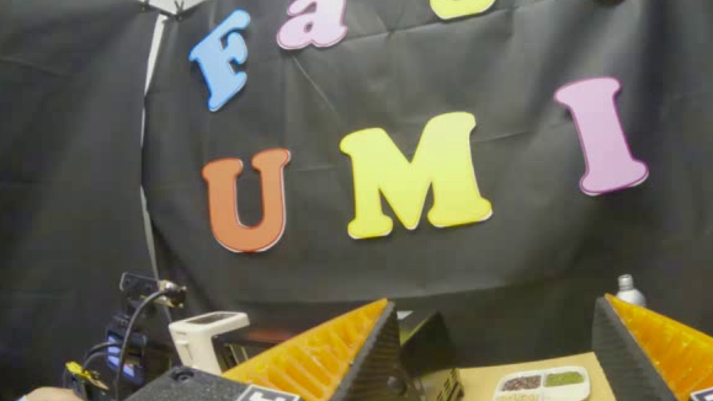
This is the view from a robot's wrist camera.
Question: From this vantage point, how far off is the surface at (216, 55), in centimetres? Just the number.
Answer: 127.5

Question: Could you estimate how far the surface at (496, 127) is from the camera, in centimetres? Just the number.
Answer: 86.6

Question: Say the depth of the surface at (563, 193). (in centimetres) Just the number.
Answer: 77.3

